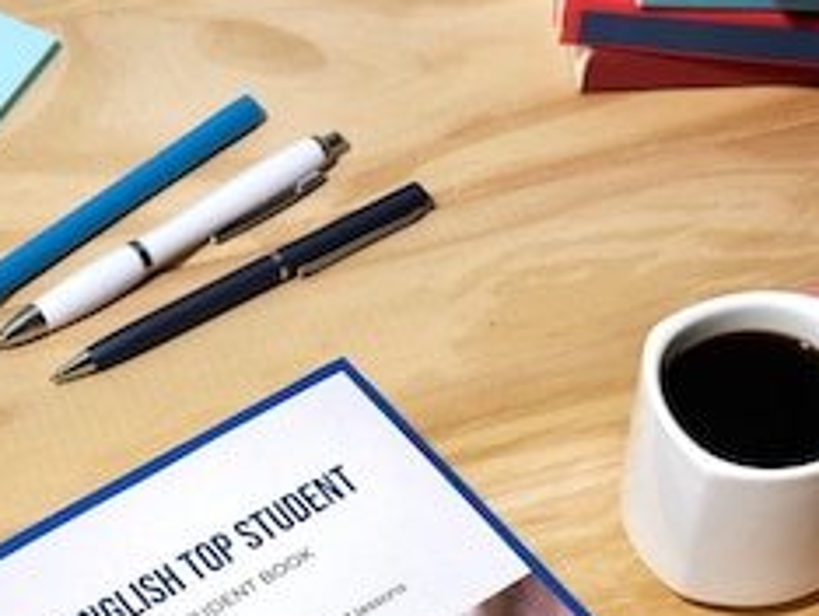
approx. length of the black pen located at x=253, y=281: 125 mm.
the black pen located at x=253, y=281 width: 10 mm.
